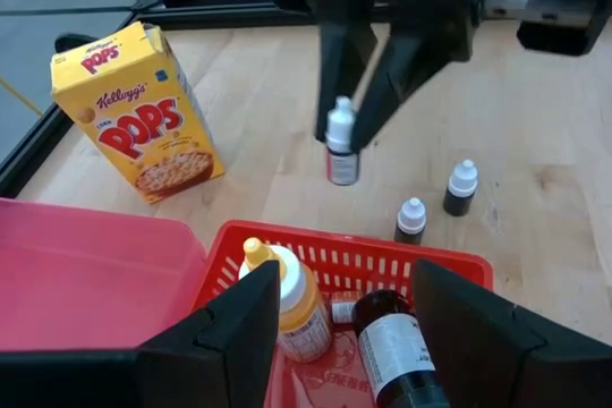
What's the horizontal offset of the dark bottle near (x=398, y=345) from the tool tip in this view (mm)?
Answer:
Right by 31mm.
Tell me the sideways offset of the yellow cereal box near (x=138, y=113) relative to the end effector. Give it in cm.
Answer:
Left by 12.8cm.
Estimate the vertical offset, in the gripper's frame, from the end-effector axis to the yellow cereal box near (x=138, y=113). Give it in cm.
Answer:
Up by 3.1cm.
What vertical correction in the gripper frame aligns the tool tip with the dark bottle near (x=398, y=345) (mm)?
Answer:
Down by 65mm.
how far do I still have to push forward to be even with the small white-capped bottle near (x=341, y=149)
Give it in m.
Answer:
0.093m.
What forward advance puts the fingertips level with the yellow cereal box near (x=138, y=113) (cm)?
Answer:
15.9cm.
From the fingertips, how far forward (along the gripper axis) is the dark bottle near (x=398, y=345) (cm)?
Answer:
4.4cm.
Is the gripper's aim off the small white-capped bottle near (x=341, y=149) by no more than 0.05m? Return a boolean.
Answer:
True
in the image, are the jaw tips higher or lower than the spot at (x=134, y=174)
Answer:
Lower.
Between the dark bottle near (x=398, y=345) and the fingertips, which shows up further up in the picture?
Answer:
The fingertips.
